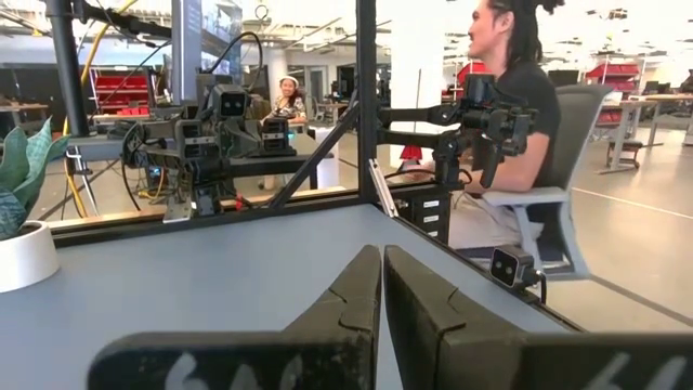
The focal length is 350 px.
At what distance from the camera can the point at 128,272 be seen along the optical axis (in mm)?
532

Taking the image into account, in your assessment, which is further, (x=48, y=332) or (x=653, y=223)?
(x=653, y=223)

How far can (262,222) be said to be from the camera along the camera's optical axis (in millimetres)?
728

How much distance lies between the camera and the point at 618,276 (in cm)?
215.5

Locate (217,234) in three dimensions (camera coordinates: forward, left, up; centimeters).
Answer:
(66.7, 25.2, -6.8)

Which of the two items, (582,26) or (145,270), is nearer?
(145,270)

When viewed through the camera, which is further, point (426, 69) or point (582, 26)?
point (582, 26)

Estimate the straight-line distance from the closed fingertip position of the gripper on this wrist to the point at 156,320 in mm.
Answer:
411

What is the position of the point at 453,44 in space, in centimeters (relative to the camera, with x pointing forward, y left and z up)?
(445.3, -131.8, 196.2)

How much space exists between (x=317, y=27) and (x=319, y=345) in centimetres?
474.2

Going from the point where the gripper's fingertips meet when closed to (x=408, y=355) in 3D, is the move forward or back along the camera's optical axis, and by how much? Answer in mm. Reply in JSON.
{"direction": "back", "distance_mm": 34}

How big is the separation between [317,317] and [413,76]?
4034 mm

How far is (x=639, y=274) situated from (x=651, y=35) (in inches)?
145.46

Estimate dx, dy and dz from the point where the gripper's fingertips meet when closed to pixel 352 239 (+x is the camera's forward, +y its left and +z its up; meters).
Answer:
(0.521, 0.005, -0.054)

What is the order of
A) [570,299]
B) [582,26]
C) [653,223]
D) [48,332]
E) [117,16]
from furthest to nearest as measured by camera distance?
[582,26] > [653,223] > [570,299] > [117,16] > [48,332]

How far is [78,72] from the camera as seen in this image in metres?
1.004

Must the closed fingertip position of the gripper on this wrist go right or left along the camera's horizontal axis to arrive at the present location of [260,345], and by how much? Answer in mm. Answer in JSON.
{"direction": "left", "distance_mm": 19}

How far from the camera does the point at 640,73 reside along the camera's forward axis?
14.240 feet

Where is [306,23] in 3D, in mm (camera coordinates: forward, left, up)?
(4266, 522, 2143)

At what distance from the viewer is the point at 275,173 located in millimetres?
1101

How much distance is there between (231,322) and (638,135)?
6096 mm

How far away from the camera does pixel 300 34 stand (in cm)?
428.5

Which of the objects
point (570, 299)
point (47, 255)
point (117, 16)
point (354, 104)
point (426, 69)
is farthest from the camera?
point (426, 69)

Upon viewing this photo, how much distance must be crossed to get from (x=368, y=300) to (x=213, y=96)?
0.603 m

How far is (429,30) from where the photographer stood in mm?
3707

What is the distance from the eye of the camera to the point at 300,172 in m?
0.755

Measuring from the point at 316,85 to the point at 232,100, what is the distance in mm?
3999
